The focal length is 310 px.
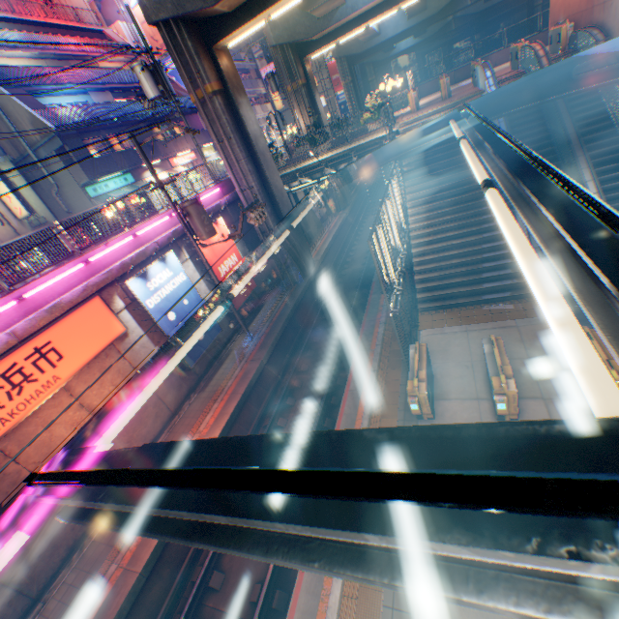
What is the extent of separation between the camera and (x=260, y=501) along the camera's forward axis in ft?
3.06

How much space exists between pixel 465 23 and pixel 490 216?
66.2m

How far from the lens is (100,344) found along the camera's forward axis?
10.6m

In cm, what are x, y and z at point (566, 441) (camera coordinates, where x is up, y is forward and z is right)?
(-29, 68, 57)

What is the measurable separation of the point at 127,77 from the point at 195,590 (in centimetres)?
3672

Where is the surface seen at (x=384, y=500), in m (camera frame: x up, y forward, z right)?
(-0.47, 0.76, 0.18)

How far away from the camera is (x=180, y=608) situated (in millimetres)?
8234

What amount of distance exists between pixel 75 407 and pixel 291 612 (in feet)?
27.7

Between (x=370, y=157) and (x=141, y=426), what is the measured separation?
1189 centimetres

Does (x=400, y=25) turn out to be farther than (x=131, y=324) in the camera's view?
Yes

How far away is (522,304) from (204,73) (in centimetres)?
1683

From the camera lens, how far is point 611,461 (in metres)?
0.62

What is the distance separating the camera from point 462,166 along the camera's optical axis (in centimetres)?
1388

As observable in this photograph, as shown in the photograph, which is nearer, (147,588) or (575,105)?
(147,588)

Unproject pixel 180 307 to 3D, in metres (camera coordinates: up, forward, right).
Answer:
(0.10, 13.18, -5.50)

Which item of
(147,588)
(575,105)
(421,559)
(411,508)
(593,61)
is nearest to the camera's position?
(411,508)

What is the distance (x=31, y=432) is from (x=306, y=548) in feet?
37.1

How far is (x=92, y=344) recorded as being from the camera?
10367 mm

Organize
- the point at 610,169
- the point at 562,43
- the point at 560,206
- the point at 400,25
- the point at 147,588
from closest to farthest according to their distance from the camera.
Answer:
1. the point at 560,206
2. the point at 147,588
3. the point at 610,169
4. the point at 562,43
5. the point at 400,25

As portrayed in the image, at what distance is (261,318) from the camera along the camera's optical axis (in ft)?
58.1

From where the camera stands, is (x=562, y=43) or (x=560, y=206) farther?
(x=562, y=43)

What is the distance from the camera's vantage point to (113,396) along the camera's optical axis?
2646 mm

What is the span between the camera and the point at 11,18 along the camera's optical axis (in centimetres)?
2348
